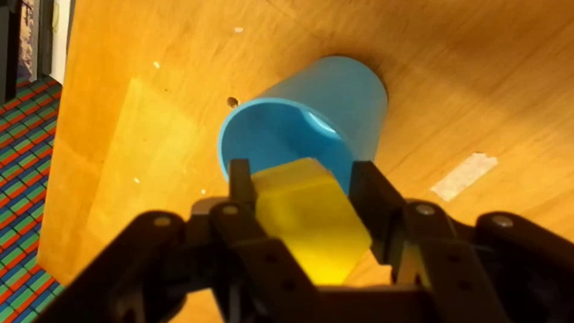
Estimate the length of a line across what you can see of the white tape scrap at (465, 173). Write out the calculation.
True size ~ 3.8 cm
Endpoints: (438, 195), (487, 156)
Apparent size = sqrt((487 - 438)**2 + (195 - 156)**2) = 63 px
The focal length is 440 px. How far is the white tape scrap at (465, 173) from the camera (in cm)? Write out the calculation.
Distance from the camera = focal length * true size / apparent size = 440 * 3.8 / 63 = 26.5 cm
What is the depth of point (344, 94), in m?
0.211
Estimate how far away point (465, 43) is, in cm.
22.2
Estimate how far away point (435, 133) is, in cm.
25.5
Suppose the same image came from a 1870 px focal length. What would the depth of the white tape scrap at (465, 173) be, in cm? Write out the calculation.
Distance from the camera = focal length * true size / apparent size = 1870 * 3.8 / 63 = 112.8 cm
